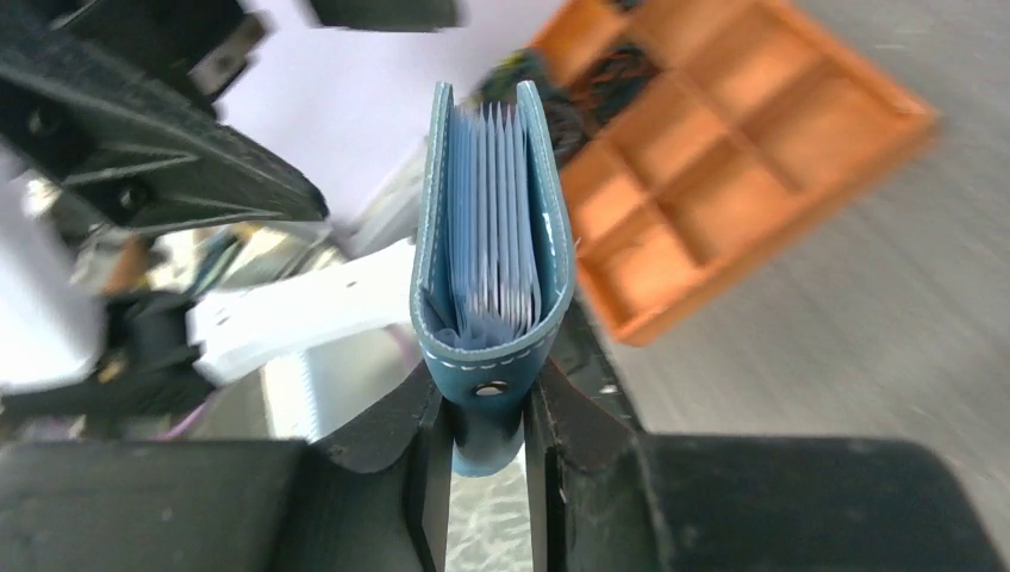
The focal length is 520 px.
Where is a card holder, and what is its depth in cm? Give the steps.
Position in the image: (492, 285)
Endpoints: (414, 273), (573, 283)
Size in pixels = √((573 − 414)² + (283 − 273)²) = 159 px
Real size ≈ 2.8 cm
Distance from the camera = focal length × real size ÷ size in pixels = 520 × 2.8 ÷ 159 = 9.2 cm
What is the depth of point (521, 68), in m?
0.545
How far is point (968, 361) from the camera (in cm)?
31.9
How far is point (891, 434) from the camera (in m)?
0.337
